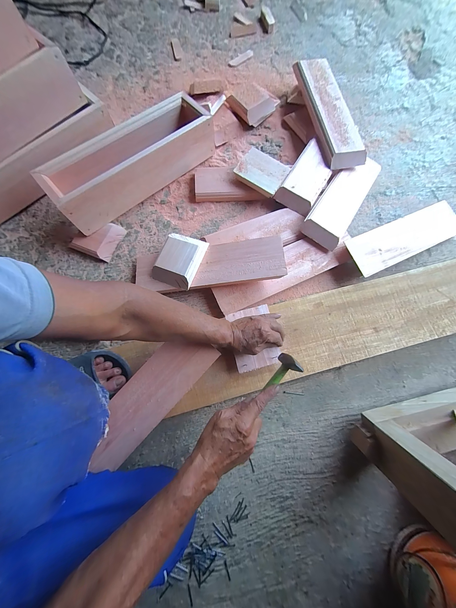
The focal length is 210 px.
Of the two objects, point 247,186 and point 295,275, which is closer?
point 295,275

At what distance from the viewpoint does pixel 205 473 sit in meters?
0.298

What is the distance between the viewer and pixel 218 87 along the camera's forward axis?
0.642 meters

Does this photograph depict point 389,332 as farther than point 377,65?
No

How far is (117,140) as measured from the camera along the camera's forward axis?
1.810 ft

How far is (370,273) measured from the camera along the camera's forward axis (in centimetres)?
54.1

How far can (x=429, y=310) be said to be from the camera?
538 millimetres

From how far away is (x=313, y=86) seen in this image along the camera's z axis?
2.114ft

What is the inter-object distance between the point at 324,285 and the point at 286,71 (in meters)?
0.856

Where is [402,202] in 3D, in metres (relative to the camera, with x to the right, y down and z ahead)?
(0.555, -0.325, 0.653)

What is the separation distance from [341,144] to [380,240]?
0.304 meters

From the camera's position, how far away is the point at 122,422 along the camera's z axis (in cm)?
43.8

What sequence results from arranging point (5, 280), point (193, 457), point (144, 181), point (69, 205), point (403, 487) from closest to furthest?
point (5, 280)
point (193, 457)
point (403, 487)
point (69, 205)
point (144, 181)

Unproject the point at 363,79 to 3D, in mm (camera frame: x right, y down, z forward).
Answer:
(512, -848, 775)

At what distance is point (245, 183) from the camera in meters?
0.623

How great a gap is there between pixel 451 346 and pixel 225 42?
1326 mm

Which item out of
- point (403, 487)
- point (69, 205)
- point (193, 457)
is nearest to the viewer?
point (193, 457)

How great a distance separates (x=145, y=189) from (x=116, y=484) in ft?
2.280

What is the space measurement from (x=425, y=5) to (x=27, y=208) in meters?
1.742

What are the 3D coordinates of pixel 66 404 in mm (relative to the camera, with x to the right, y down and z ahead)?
(-127, 80, 162)

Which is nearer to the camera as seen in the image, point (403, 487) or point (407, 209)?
point (403, 487)

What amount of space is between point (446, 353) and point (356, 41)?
122.9cm

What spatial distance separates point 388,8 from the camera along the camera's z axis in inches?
34.19
